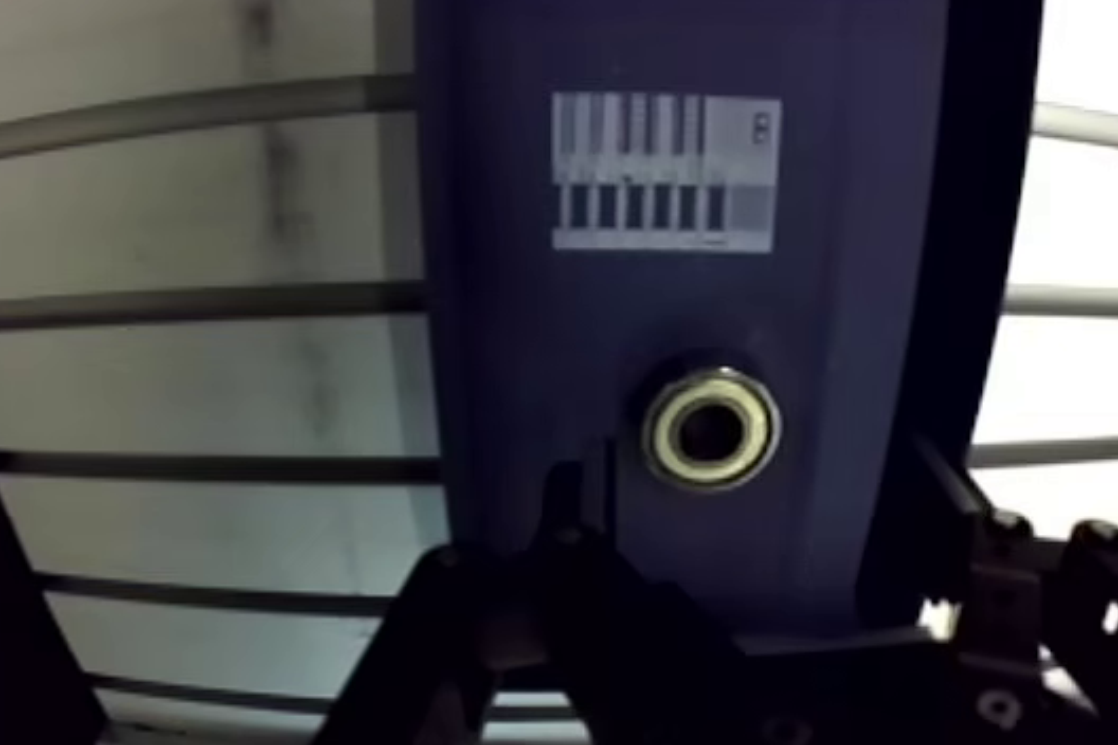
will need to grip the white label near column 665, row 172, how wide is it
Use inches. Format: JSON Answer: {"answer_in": 1.4}
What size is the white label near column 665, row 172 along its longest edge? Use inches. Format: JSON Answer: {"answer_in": 2.0}
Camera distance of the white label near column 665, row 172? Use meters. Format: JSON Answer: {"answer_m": 0.176}
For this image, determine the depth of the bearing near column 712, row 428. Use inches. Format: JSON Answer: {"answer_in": 7.9}
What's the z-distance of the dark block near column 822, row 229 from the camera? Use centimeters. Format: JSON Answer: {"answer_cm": 18.4}
